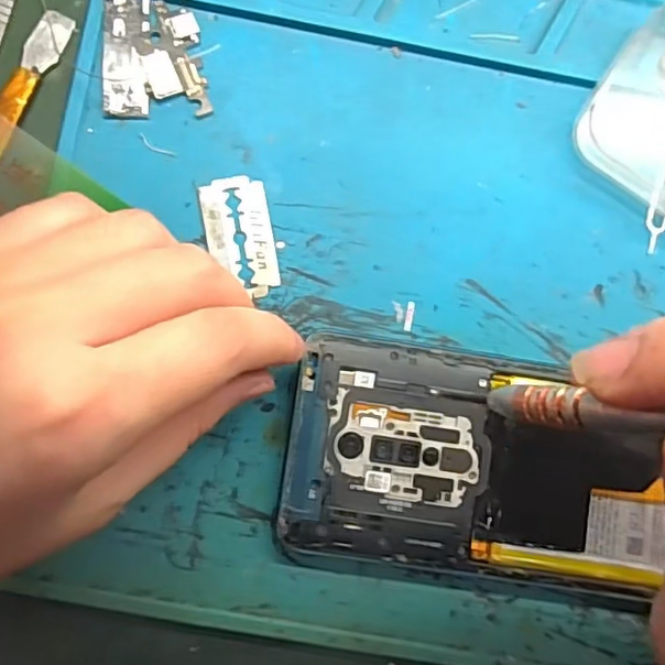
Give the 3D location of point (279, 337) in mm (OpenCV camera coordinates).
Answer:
(-15, 1, 174)

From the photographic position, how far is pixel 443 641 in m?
0.215

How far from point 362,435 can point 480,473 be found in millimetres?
41

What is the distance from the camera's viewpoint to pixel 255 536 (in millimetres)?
212

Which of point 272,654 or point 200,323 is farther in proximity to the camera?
point 272,654

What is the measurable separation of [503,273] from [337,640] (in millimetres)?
136

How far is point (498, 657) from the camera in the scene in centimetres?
21.7

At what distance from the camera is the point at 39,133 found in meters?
0.208

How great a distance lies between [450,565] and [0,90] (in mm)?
220

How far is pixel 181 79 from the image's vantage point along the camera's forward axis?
21.5 centimetres

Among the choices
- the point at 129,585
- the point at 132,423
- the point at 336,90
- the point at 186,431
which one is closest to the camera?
the point at 132,423

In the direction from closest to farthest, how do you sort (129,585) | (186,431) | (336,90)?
(186,431) → (129,585) → (336,90)

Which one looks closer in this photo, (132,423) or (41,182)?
(132,423)

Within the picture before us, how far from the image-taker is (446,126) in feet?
0.753

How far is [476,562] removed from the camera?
0.212m

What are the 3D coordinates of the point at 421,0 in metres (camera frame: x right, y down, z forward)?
(0.031, -0.120, 0.231)

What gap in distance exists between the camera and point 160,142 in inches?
8.44

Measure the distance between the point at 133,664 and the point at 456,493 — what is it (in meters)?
0.121

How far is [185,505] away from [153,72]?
0.486ft

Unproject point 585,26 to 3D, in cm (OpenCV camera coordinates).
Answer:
(9.1, -11.1, 23.5)

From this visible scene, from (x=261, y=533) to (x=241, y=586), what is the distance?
0.018 m

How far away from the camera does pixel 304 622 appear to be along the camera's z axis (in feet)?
0.687
